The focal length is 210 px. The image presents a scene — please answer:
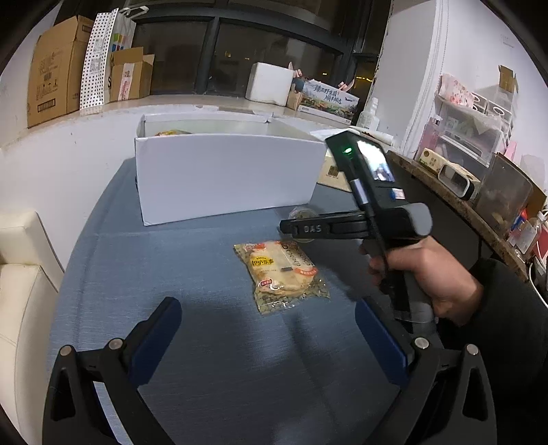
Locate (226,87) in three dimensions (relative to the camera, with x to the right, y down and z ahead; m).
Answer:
(-0.211, -0.728, 0.825)

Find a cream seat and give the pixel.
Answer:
(20,274)

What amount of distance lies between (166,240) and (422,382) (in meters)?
0.27

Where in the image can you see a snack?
(171, 131)

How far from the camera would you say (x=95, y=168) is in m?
0.39

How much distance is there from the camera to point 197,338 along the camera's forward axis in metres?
0.16

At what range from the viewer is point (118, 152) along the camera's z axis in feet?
1.29

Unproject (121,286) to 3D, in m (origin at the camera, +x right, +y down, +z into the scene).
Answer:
(-0.153, 0.051, 0.173)

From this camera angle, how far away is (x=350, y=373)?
15.7 centimetres

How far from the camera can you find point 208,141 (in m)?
0.22

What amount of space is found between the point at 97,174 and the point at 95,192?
0.185 ft

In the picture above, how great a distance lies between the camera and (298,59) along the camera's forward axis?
798 millimetres

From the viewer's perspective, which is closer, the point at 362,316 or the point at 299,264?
the point at 362,316

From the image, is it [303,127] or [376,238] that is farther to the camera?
[303,127]

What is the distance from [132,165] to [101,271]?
31.1cm

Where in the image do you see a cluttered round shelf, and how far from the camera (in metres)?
(439, 181), 0.521 metres

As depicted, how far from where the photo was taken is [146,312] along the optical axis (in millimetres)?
163

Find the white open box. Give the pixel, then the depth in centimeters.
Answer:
[225, 178], 26.6 centimeters

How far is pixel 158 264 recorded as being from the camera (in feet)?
0.68

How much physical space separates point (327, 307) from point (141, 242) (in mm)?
232

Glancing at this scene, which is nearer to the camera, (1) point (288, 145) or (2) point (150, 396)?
(2) point (150, 396)
